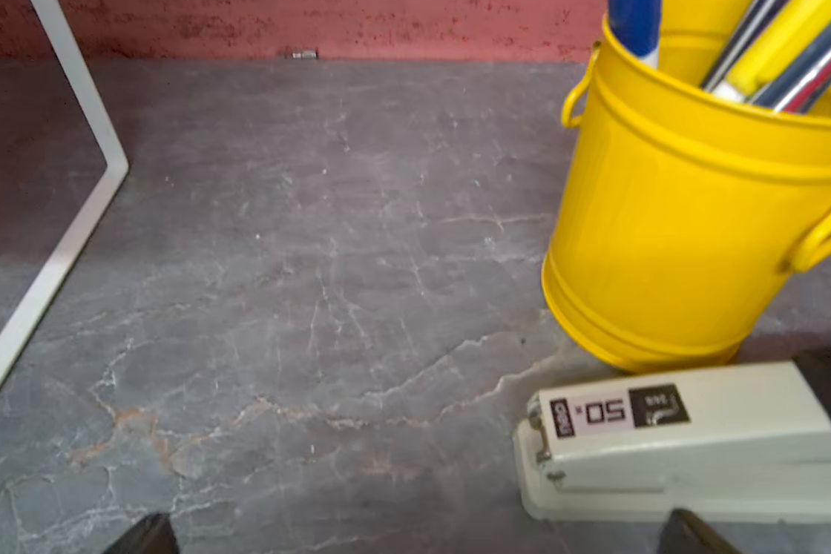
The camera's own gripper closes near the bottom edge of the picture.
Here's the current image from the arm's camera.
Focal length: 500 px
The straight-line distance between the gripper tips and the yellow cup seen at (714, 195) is 130 mm.
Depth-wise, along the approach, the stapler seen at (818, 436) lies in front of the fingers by 49 mm.
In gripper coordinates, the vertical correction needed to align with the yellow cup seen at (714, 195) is 35 mm up.
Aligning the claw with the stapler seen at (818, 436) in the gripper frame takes 120 mm to the right and 23 mm down.
